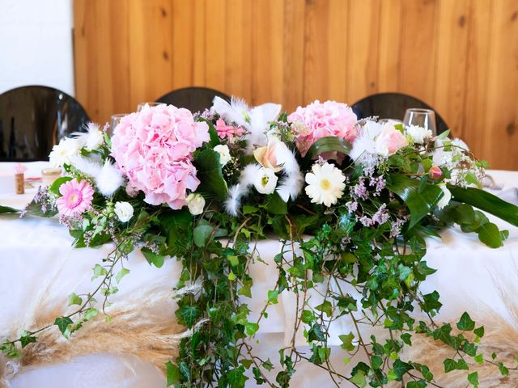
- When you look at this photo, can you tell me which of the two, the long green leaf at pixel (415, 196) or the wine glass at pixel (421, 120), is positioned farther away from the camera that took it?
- The wine glass
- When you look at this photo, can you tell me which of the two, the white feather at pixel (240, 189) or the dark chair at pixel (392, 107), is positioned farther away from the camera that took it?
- The dark chair
